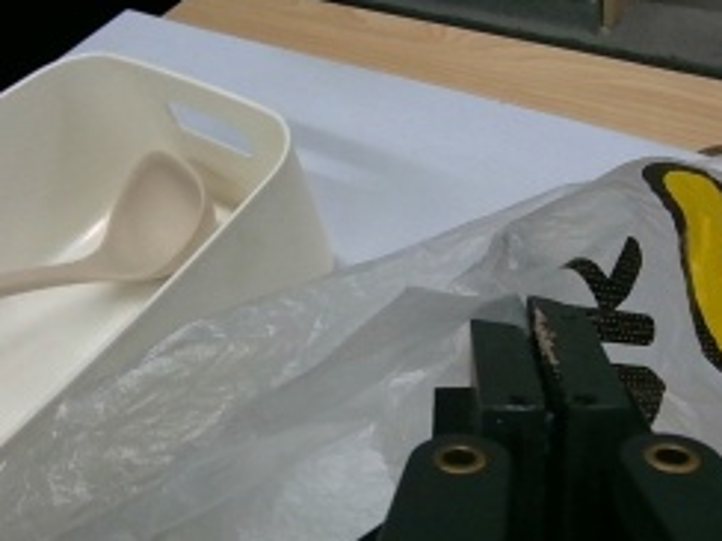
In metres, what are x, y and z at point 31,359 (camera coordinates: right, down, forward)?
(-0.180, 0.050, 0.384)

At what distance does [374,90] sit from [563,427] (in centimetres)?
41.6

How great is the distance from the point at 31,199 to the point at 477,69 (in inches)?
12.19

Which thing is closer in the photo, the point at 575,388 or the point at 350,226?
the point at 575,388

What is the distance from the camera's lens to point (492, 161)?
0.39 m

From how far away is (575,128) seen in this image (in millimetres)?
387

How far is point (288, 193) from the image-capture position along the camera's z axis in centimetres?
29.5

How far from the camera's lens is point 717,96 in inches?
15.70

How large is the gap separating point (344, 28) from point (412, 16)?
1.20m

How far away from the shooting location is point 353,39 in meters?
0.55

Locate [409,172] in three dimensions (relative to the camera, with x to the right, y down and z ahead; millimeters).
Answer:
(31, -60, 399)

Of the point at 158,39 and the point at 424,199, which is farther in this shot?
the point at 158,39

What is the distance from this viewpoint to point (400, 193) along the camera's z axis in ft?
1.28

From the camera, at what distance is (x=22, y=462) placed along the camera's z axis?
0.756ft

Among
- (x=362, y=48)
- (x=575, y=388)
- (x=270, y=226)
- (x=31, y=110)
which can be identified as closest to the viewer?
(x=575, y=388)

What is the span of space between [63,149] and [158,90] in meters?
0.08

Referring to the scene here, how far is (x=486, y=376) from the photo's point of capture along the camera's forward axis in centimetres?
8.3

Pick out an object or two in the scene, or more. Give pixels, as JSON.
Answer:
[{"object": "film", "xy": [321, 368]}]
